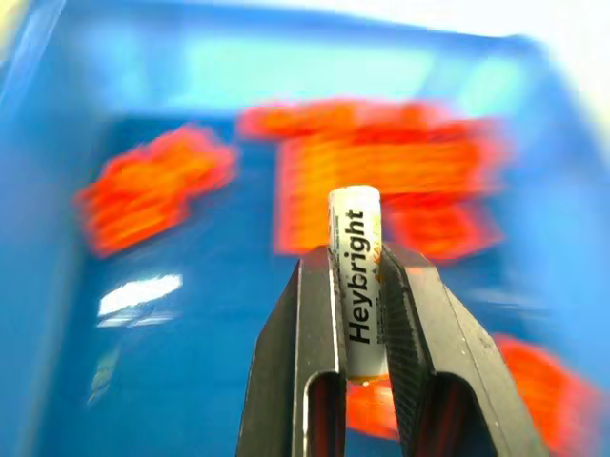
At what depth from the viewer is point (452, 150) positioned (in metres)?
0.205

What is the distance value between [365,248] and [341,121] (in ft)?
0.401

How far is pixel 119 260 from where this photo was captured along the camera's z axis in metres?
0.158

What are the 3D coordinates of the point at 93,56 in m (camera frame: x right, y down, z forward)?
(-0.092, -0.077, 0.166)

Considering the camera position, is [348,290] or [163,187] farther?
[163,187]

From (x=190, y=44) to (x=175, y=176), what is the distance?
0.061 m

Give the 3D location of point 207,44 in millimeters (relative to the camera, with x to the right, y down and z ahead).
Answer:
(-43, -84, 171)

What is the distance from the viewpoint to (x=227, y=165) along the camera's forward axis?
0.186 metres

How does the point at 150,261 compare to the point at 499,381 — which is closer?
the point at 499,381

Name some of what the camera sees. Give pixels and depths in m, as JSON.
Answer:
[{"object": "white battery", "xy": [355, 286], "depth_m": 0.088}]

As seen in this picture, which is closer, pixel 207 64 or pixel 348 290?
pixel 348 290

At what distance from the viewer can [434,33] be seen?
0.185m

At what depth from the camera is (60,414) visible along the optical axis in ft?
0.430

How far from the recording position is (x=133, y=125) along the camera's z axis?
0.617 ft

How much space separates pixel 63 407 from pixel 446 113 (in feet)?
0.743

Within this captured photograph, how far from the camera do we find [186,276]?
0.529ft

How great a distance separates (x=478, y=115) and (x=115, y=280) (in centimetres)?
19.8

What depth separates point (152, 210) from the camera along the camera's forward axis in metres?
0.166
